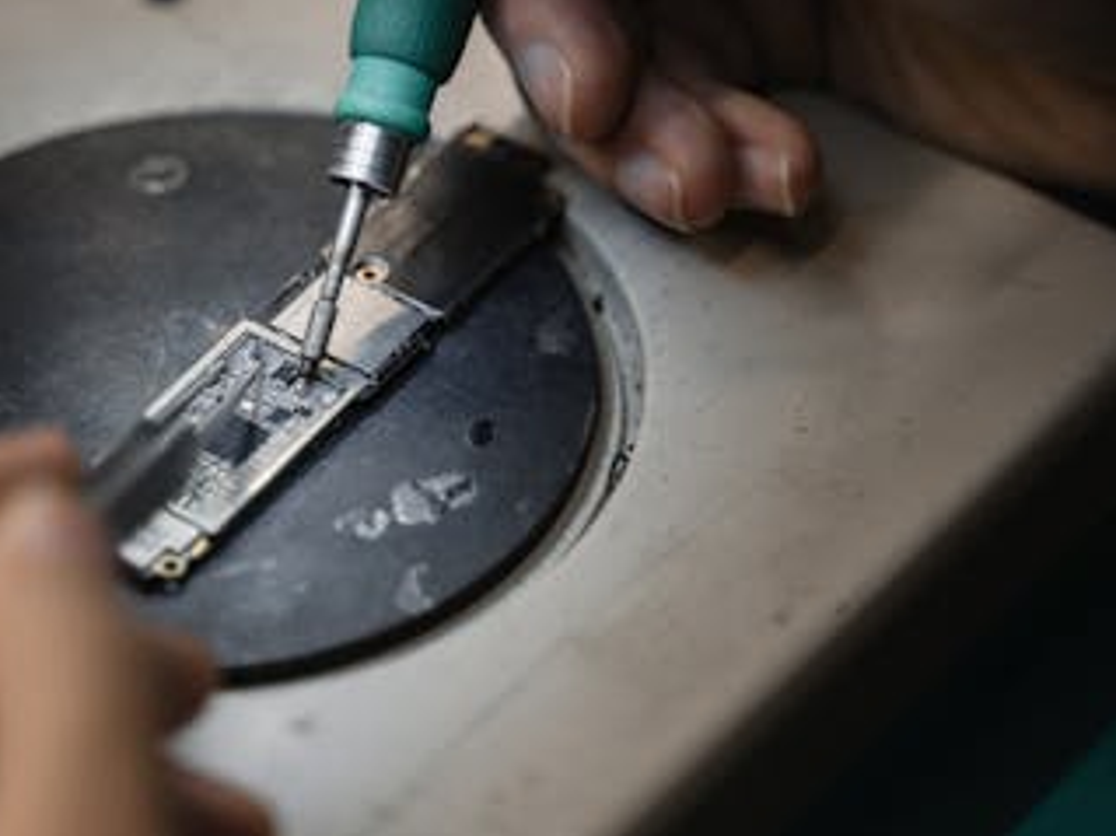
[request] Using depth, how far is the circuit board at (236, 438) from the soldering iron shaft at (334, 274)?
A: 93mm B: 28mm C: 51mm D: 168mm
[reply] B: 28mm
[request] Tell me how long the soldering iron shaft is, end to end. Roughly is fine.
[reply] 26mm
[request] gripper aperture needed for the circuit board at (236, 438)? Roughly is fine.
[reply] 17mm
